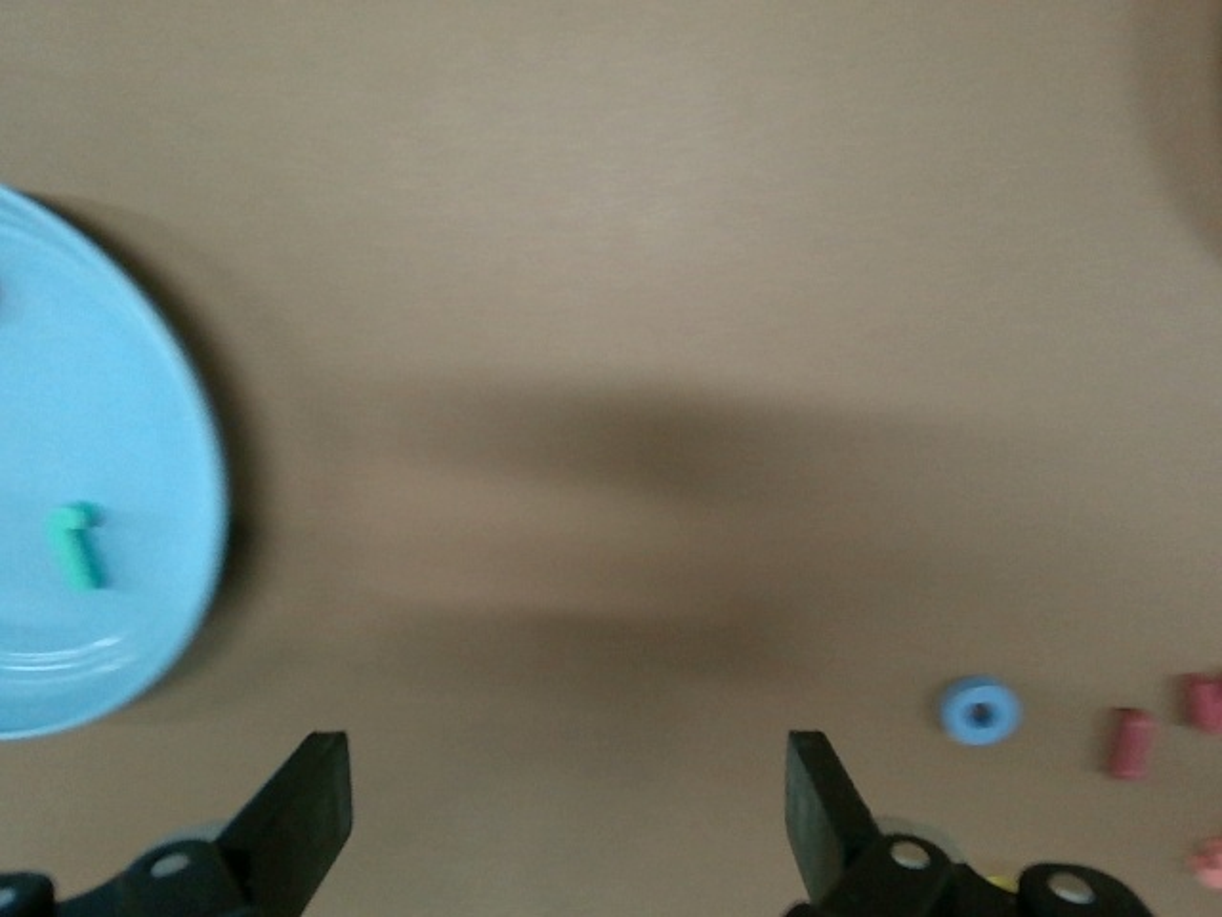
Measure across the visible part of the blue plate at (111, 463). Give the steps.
Actual size ~ 15.2 cm
Edge pixels: (113, 264), (113, 709)
Size in pixels = 709 - 264 = 445 px
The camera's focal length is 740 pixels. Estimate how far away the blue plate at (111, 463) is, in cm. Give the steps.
Distance from the camera = focal length * actual size / size in pixels = 740 * 15.2 / 445 = 25.3 cm
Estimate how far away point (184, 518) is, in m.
0.255
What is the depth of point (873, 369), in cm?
25.1
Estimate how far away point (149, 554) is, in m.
0.263
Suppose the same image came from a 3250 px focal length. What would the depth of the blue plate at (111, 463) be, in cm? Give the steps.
Distance from the camera = focal length * actual size / size in pixels = 3250 * 15.2 / 445 = 111.0 cm
